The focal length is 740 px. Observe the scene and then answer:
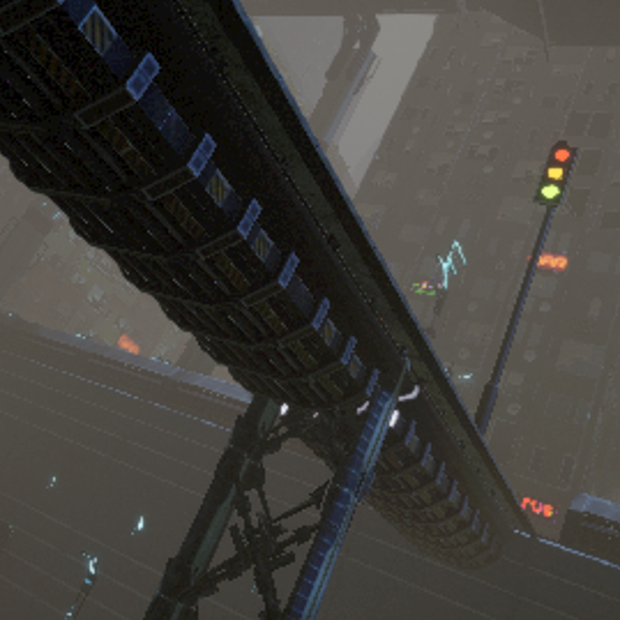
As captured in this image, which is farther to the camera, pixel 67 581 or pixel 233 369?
pixel 67 581

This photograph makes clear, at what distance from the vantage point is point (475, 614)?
24820 mm

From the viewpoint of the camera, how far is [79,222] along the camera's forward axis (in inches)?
421

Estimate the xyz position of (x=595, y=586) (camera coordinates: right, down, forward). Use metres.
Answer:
(8.94, 8.48, 23.88)

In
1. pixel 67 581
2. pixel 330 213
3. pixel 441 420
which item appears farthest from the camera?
pixel 67 581

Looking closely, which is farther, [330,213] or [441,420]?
[441,420]

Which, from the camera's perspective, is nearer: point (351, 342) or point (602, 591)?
point (351, 342)

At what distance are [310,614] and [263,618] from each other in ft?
2.76

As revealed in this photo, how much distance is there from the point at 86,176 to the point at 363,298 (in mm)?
5564

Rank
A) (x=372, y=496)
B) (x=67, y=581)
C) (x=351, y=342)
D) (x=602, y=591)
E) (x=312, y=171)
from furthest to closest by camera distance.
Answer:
(x=67, y=581), (x=602, y=591), (x=372, y=496), (x=351, y=342), (x=312, y=171)

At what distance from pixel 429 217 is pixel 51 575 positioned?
1166 inches

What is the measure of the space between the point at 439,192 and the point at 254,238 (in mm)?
39972

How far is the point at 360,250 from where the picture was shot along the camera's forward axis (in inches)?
477

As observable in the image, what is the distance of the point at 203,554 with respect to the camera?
50.5 feet

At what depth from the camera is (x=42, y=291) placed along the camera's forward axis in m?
68.3

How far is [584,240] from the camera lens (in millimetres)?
42318

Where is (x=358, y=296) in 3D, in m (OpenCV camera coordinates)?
(0.84, -0.30, 12.80)

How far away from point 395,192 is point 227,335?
36.8 m

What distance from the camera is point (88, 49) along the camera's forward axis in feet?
24.6

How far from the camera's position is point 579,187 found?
42.8 m

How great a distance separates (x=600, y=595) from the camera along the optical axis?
23.7 m

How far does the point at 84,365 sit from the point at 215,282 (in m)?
28.7

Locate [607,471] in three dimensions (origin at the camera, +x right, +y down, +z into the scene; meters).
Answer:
(15.33, 8.09, 38.73)
